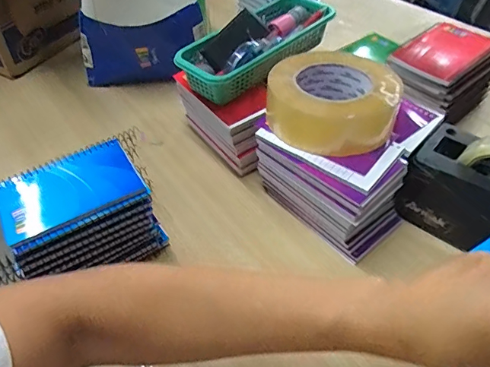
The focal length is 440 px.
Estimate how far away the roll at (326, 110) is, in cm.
46.2
